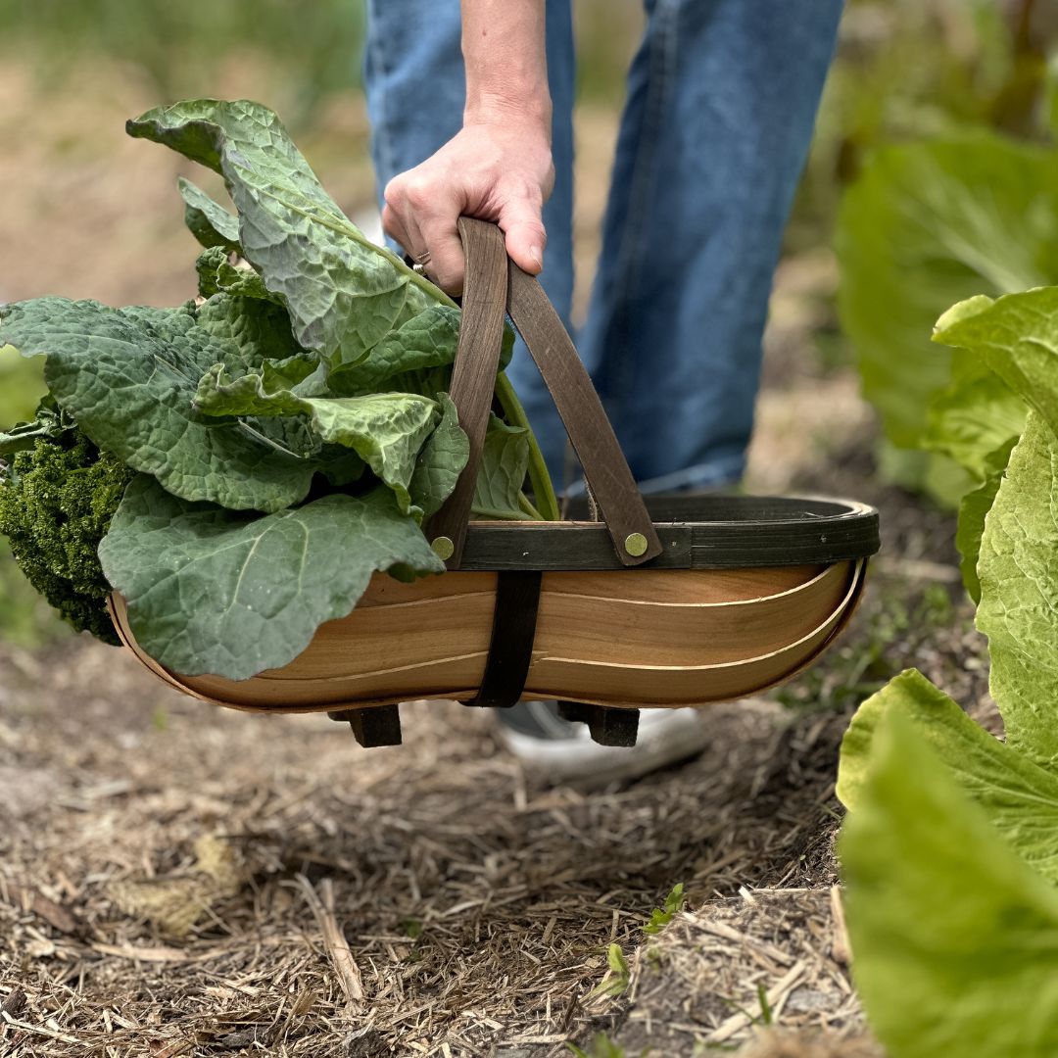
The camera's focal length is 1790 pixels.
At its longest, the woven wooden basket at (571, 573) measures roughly 42.8 centimetres.
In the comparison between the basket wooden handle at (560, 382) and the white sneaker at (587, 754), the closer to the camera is the basket wooden handle.
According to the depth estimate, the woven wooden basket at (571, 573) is 99.3 centimetres from the camera.
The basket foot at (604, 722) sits 106.9 centimetres from the camera.
